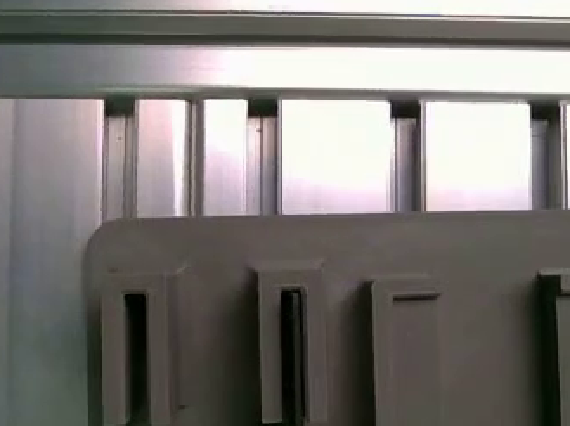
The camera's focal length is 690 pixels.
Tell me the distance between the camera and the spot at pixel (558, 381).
17.4 cm

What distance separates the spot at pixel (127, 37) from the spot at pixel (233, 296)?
7.8 cm

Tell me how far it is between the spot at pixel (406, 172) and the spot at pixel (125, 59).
8.4 cm

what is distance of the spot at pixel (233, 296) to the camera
18.0 cm

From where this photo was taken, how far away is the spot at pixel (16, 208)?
18.5 cm

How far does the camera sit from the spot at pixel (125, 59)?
19.0 cm

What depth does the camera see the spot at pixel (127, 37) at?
19.1 cm

